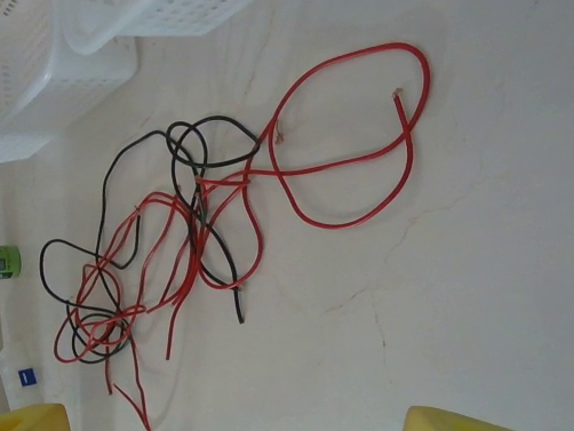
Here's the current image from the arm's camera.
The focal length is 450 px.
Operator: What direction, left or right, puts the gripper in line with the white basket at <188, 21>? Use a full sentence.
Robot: The white basket at <188, 21> lies to the gripper's left.
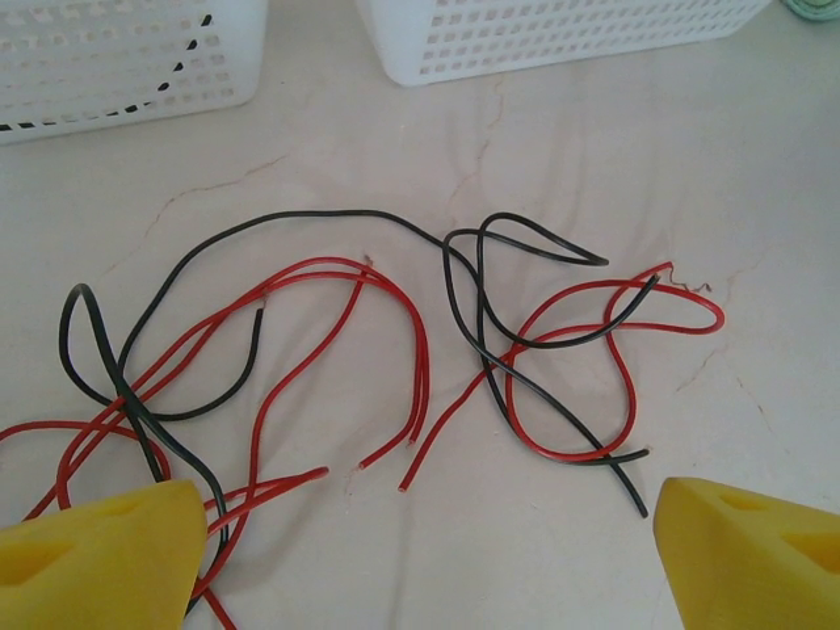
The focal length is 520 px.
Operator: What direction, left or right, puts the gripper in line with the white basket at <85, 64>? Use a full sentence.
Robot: The white basket at <85, 64> lies to the gripper's left.
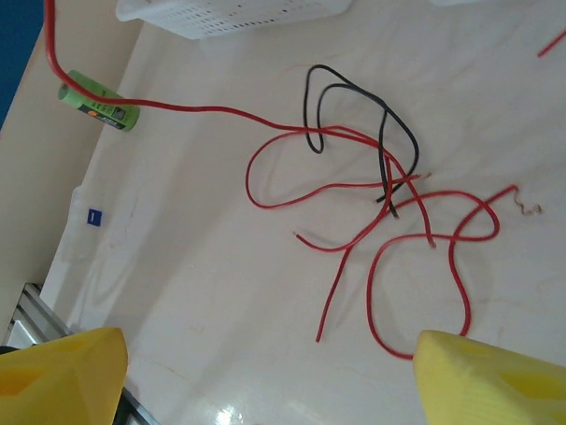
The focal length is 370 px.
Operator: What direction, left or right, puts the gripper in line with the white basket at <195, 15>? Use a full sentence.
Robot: The white basket at <195, 15> lies to the gripper's left.
